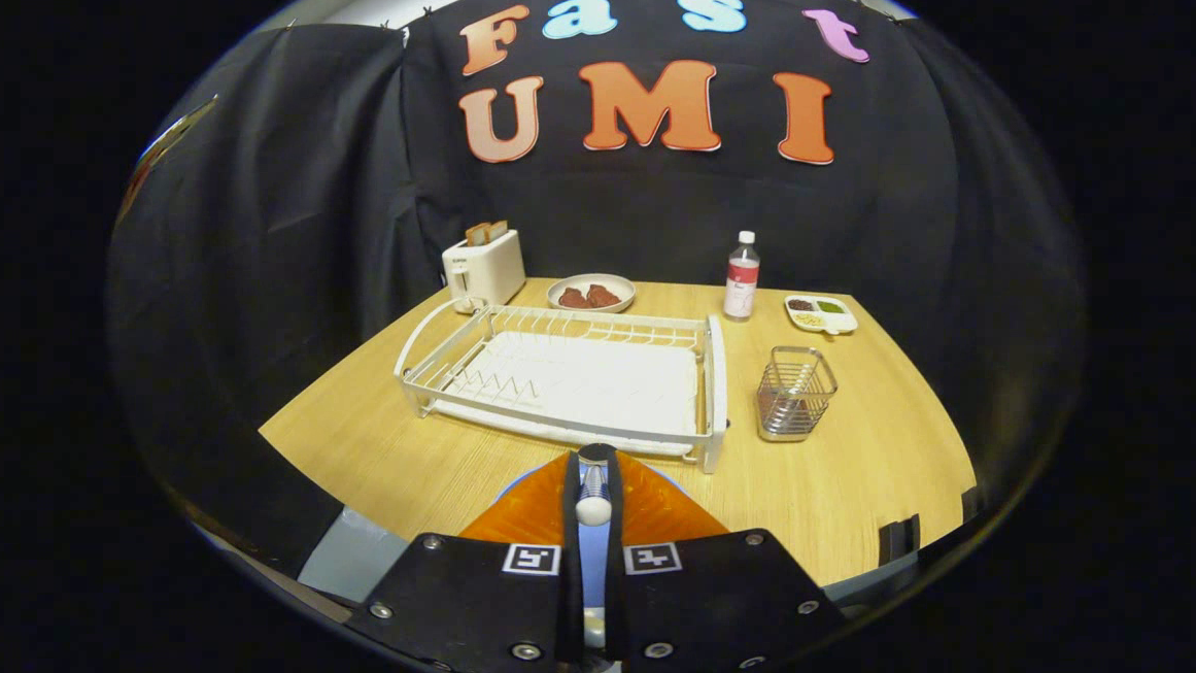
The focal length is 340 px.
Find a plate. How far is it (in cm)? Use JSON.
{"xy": [624, 290], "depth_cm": 75.4}
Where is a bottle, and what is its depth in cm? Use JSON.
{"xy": [743, 261], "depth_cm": 56.0}
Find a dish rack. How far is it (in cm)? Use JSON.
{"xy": [569, 377], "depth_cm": 48.4}
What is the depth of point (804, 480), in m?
0.267
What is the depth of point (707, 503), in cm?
26.7
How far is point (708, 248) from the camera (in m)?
0.802
